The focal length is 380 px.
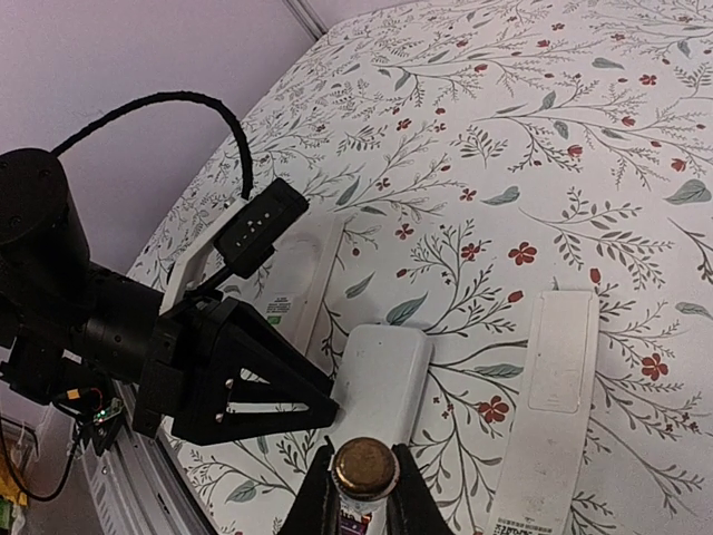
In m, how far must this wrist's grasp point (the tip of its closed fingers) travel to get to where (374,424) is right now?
0.108

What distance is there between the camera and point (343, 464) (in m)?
0.073

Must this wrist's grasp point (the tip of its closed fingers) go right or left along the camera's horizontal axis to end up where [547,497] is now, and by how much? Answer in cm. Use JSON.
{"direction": "right", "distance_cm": 8.0}

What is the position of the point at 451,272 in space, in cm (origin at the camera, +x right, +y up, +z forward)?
(6.1, -0.4, 24.1)

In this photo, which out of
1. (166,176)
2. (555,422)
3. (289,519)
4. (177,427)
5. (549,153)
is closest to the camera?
(289,519)

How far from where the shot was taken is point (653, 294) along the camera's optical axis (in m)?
0.161

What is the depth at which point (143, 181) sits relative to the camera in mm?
583

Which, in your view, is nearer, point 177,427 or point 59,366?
point 177,427

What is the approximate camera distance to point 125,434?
34.3 cm

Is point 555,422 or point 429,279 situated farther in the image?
point 429,279

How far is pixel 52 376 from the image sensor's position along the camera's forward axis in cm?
34.4

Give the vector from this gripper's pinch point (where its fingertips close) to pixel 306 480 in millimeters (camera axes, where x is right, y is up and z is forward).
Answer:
(-12, 6, -21)

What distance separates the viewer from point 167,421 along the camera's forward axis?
31.4 centimetres

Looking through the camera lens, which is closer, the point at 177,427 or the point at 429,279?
the point at 177,427

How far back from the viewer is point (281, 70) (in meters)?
0.714

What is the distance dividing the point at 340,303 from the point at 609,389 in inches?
7.45

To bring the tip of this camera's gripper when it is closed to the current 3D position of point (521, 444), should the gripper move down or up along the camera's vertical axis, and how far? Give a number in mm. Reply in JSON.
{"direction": "down", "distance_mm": 28}

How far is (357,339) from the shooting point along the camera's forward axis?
231 millimetres

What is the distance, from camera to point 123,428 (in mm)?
351

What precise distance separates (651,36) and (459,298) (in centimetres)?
32.5

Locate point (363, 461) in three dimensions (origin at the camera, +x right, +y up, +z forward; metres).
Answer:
(0.001, -0.042, 0.073)

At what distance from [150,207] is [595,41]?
69.4 centimetres

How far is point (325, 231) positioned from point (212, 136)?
45.8 cm

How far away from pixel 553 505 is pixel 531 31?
430 millimetres

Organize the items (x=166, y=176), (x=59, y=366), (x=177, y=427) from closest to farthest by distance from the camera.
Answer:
(x=177, y=427)
(x=59, y=366)
(x=166, y=176)

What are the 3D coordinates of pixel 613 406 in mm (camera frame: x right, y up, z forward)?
(125, -69, 148)

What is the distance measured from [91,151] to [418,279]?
57.8 centimetres
